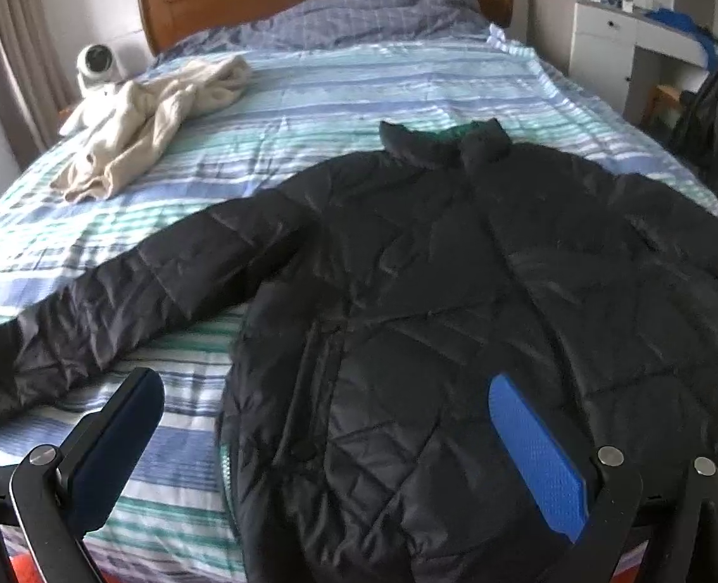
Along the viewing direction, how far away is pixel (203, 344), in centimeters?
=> I'd estimate 33.0 cm.
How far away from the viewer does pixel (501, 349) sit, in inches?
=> Pixel (501, 349) sits about 10.5 in away.
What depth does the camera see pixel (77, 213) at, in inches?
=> Somewhere near 19.4 in.
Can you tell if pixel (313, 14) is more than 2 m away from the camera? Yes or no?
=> no
